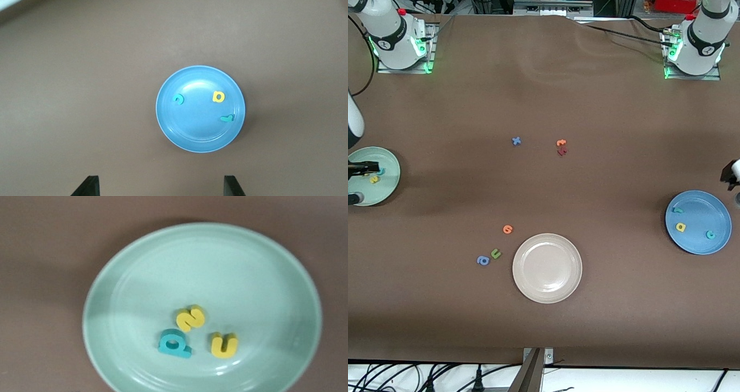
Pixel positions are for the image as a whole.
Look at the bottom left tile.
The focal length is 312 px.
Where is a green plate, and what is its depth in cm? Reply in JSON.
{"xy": [257, 283], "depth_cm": 26.0}
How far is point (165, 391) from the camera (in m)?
0.310
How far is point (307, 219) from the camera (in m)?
0.239
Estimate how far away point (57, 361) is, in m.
0.303
